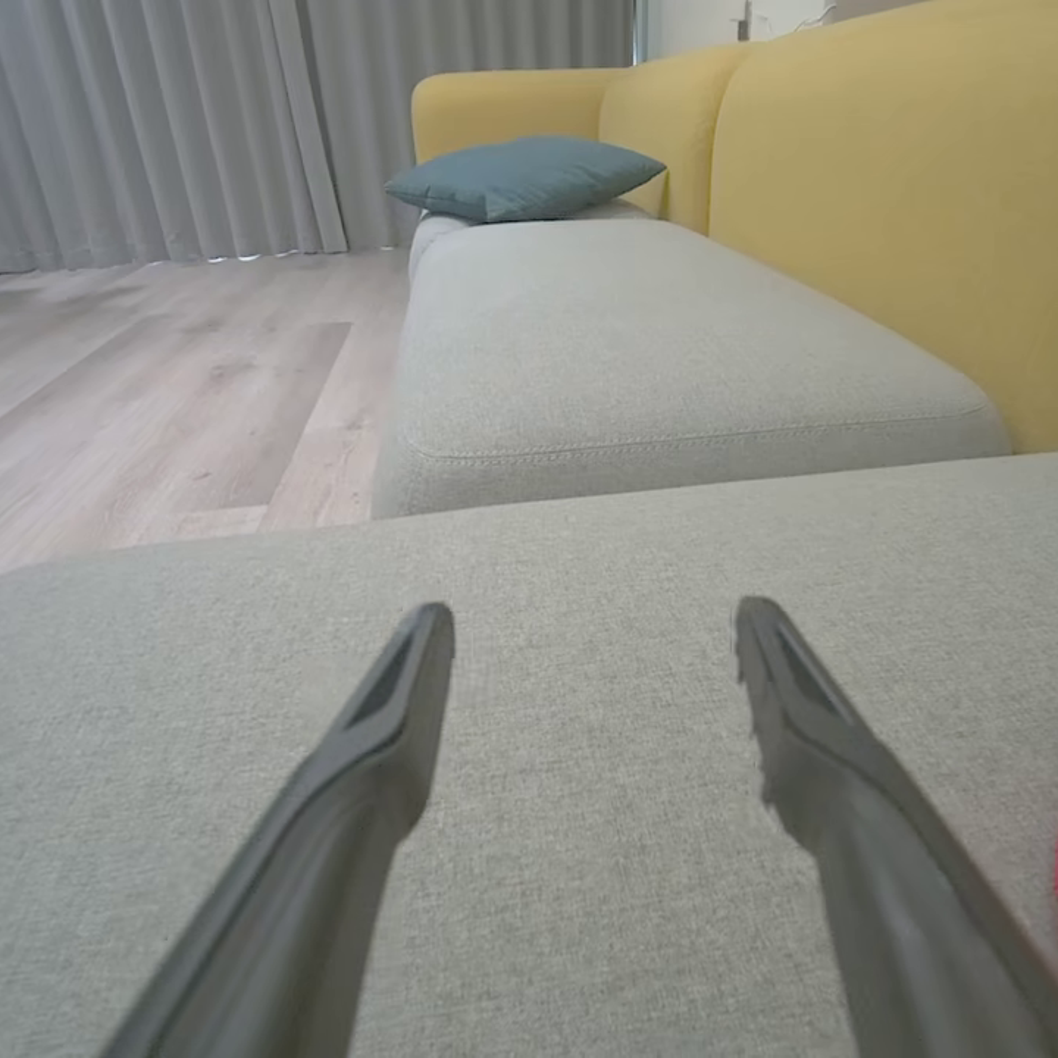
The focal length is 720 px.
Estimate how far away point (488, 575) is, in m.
0.337
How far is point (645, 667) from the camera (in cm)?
26.9
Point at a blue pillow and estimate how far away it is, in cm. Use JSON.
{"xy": [520, 174], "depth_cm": 151.2}
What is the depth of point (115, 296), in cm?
269.4
